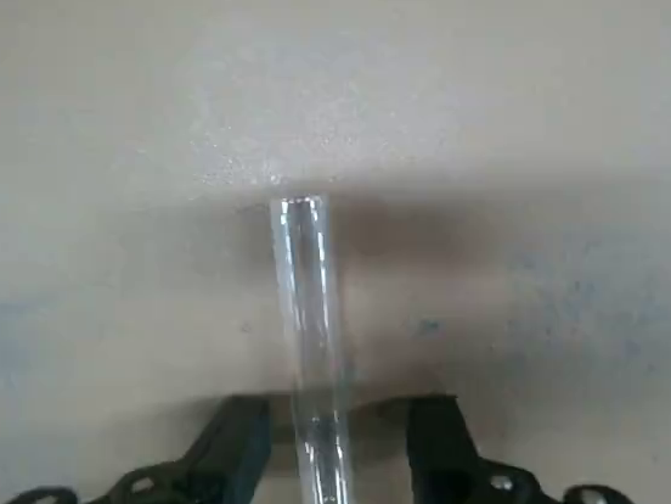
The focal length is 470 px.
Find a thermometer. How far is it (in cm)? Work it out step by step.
Pixel: (311, 334)
Endpoints: (295, 378), (343, 373)
Span in the image = √((343 - 295)² + (378 - 373)²) = 48 px
Actual span ≈ 1.7 cm
Distance = focal length × actual span / span in the image = 470 × 1.7 / 48 = 16.6 cm
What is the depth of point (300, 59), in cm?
14.4
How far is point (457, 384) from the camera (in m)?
0.162
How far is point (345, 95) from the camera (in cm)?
14.6
